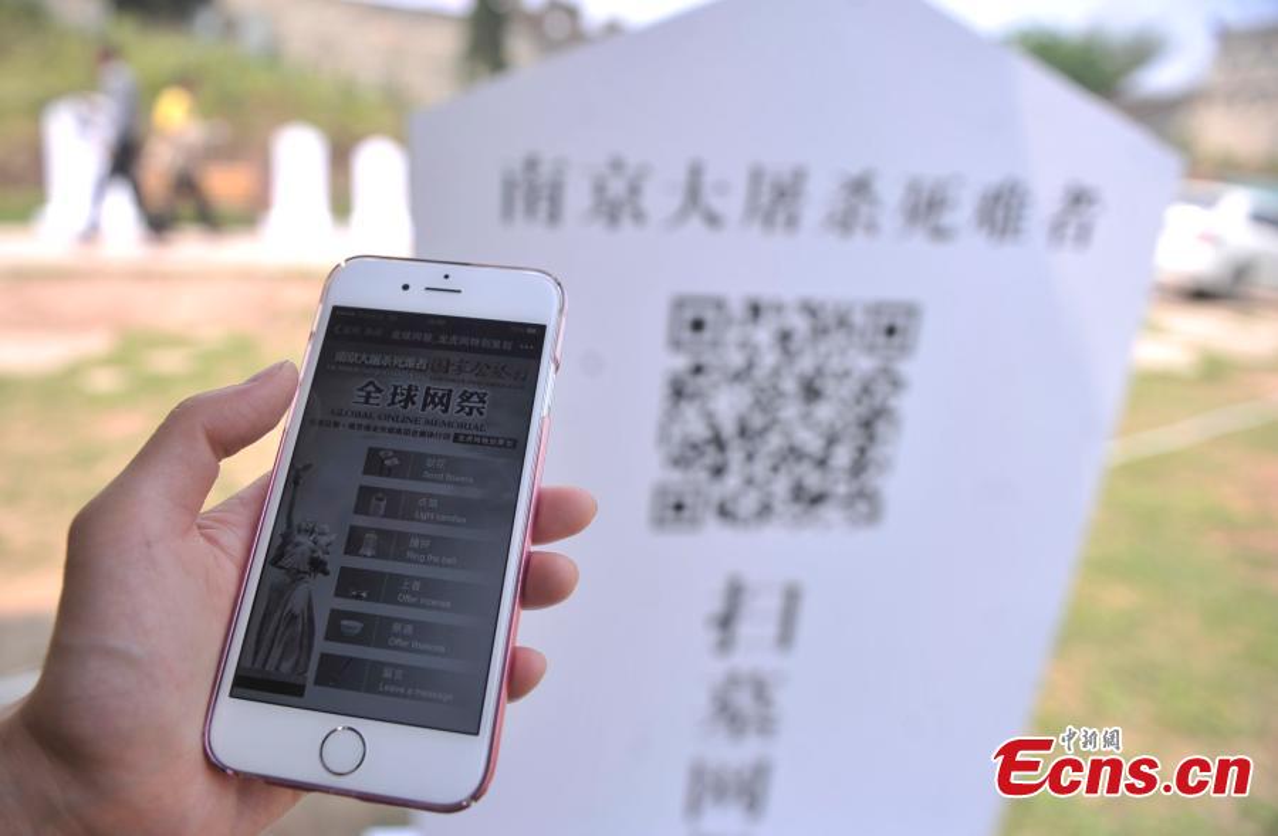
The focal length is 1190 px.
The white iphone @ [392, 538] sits 299 mm from the camera.
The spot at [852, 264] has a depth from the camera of 393 mm.
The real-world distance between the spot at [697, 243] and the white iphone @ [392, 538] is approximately 145 mm.
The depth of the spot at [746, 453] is 412 mm.
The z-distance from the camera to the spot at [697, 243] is 383 mm.
